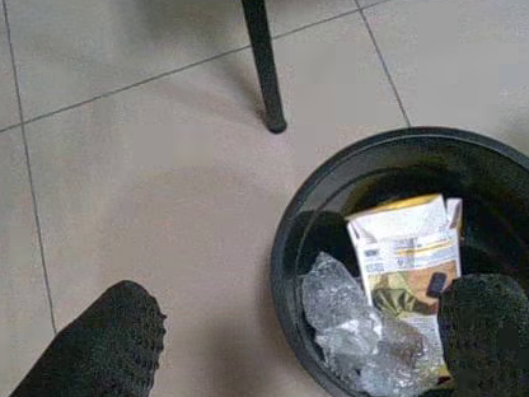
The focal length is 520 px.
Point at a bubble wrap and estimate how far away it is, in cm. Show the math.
Pixel: (379, 355)
Opposite edges: (301, 287), (420, 392)
Apparent size = √((420 − 301)² + (392 − 287)²) = 159 px
Physical size ≈ 16.1 cm
Depth = focal length × physical size ÷ apparent size = 520 × 16.1 ÷ 159 = 52.7 cm
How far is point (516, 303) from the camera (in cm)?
8.2
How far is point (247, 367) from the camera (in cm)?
66.9
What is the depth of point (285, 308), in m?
0.44
